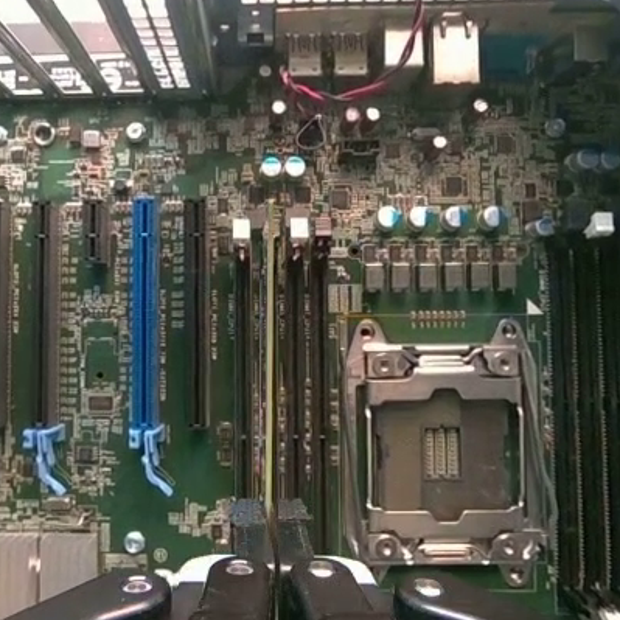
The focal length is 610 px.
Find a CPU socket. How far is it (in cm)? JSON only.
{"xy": [446, 465], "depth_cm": 23.8}
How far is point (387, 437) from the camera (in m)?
0.238
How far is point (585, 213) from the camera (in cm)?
23.3
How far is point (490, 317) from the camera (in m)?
0.242
